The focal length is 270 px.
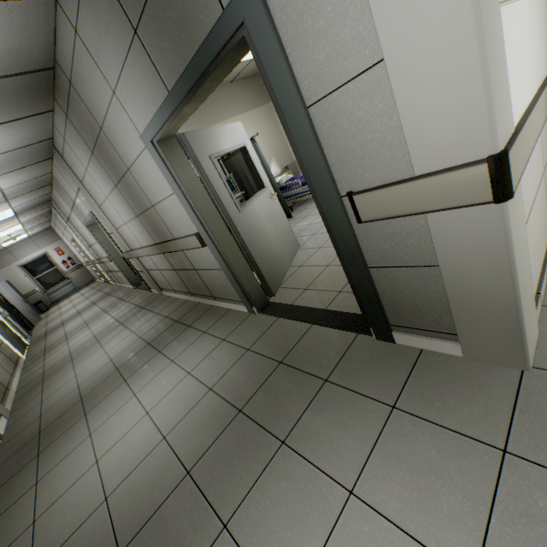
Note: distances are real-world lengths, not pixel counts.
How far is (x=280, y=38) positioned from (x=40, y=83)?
11.0ft

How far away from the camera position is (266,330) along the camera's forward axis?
9.50 ft

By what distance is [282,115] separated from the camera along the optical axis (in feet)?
4.92

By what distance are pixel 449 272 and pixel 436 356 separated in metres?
0.65

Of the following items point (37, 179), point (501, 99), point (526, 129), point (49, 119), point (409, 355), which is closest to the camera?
point (501, 99)

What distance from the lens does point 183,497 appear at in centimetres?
171

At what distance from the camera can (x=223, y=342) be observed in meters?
3.09

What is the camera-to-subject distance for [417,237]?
1.41m

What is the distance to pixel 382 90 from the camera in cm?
113

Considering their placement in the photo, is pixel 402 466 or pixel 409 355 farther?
pixel 409 355

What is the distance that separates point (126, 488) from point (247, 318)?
6.01ft

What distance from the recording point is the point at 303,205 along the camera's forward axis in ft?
23.3

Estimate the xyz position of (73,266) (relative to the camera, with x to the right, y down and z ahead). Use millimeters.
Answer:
(-10528, -382, 14367)

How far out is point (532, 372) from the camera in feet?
4.62

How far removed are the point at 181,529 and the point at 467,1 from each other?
2.63 metres

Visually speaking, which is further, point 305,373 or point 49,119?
point 49,119

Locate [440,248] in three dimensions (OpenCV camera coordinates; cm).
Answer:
(82, -12, 134)

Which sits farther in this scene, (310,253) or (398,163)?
(310,253)

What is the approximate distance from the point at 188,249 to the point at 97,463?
2.26 meters

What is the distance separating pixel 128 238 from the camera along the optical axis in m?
5.19

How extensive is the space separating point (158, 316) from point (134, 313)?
4.20 feet

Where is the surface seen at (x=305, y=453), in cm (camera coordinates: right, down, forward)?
(19, 105, 159)

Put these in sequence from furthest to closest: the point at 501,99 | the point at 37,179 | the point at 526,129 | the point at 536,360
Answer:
the point at 37,179
the point at 536,360
the point at 526,129
the point at 501,99
